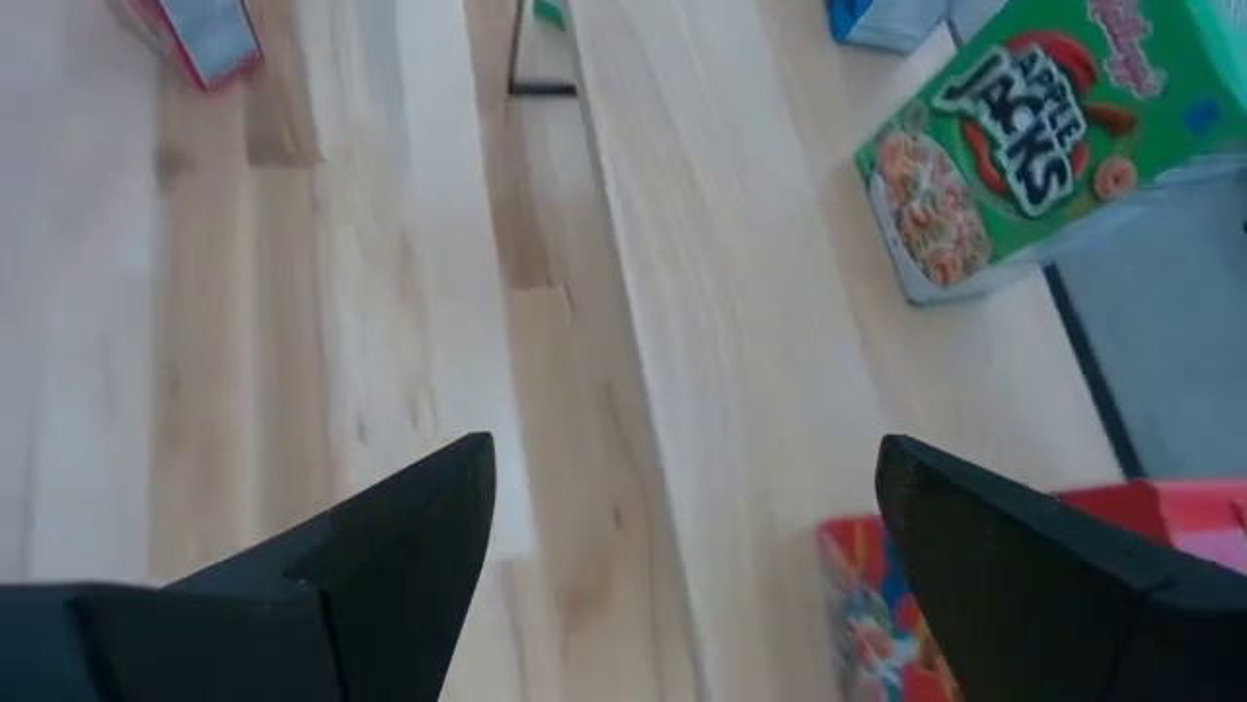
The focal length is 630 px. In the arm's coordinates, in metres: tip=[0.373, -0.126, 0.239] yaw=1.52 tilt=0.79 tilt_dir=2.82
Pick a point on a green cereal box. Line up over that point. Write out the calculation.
Green cereal box: pixel (1080, 110)
Spot straight below the gripper: (527, 565)
Offset right in the image ≈ 0.125 m
Offset up in the image ≈ 0.113 m
Image right, in the arm's axes = (cos(yaw), sin(yaw)) = (cos(1.52), sin(1.52)) = (0.051, 0.999)
Image up, in the arm's axes = (-sin(yaw), cos(yaw)) = (-0.999, 0.051)
Move = offset right * image right + offset up * image up = 0.125 * (0.051, 0.999) + 0.113 * (-0.999, 0.051) = (-0.107, 0.131) m
Goal = tip + move = (0.373, -0.126) + (-0.107, 0.131) = (0.266, 0.005) m
Length of the move = sqrt((-0.107)^2 + 0.131^2) = 0.169 m
Lined up already (within 0.02 m)? 0.169 >= 0.02, so no
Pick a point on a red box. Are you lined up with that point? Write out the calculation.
Red box: pixel (1179, 513)
Spot straight below the gripper: (527, 565)
Offset right in the image ≈ 0.081 m
Offset up in the image ≈ -0.009 m, ignoring height (the point only appears above the landing spot because of the viewpoint)
Image right, in the arm's axes = (cos(yaw), sin(yaw)) = (cos(1.52), sin(1.52)) = (0.051, 0.999)
Image up, in the arm's axes = (-sin(yaw), cos(yaw)) = (-0.999, 0.051)
Move = offset right * image right + offset up * image up = 0.081 * (0.051, 0.999) + (-0.009) * (-0.999, 0.051) = (0.013, 0.080) m
Goal = tip + move = (0.373, -0.126) + (0.013, 0.080) = (0.386, -0.046) m
Length of the move = sqrt(0.013^2 + 0.080^2) = 0.081 m
Lined up (within 0.02 m)? 0.081 >= 0.02, so no
